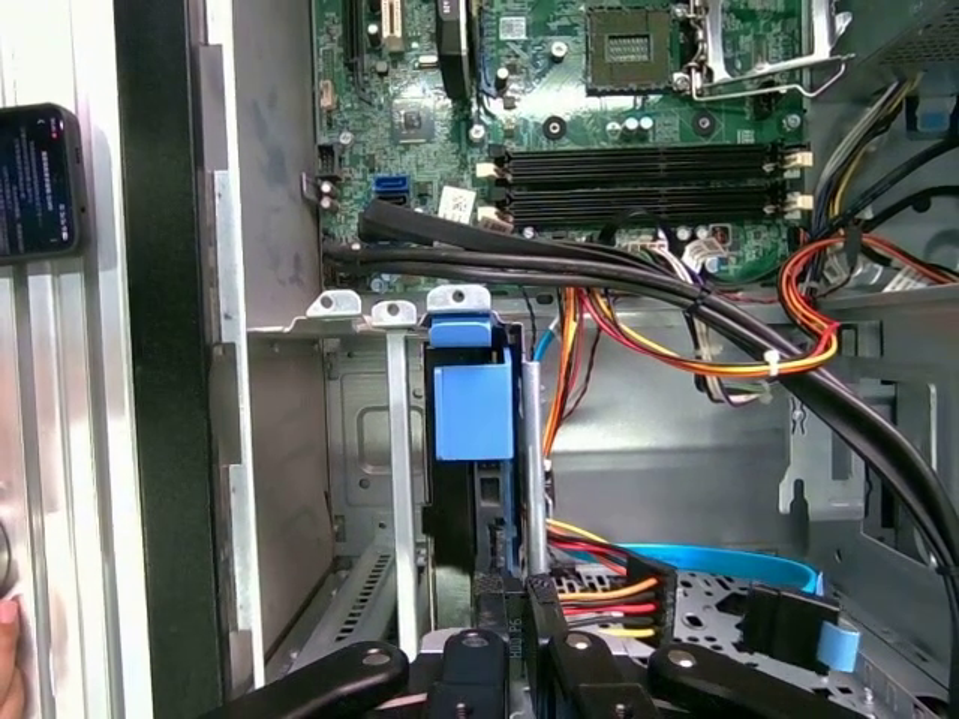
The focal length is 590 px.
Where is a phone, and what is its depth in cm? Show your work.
Pixel: (38, 180)
Opposite edges: (44, 104), (44, 256)
Apparent span = 256 - 104 = 152 px
True span: about 7.9 cm
Depth = focal length * true span / apparent span = 590 * 7.9 / 152 = 30.7 cm
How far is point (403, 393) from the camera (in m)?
0.17
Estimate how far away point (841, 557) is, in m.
0.28
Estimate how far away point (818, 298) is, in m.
0.28
